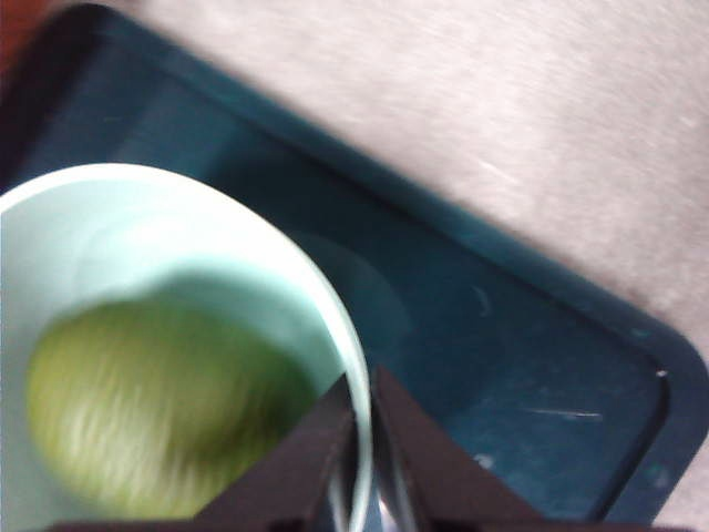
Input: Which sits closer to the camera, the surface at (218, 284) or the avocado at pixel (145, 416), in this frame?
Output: the avocado at pixel (145, 416)
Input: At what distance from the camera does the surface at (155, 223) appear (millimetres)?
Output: 137 mm
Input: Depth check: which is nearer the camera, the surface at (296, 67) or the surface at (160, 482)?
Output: the surface at (160, 482)
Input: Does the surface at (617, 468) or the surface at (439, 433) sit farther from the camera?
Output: the surface at (617, 468)
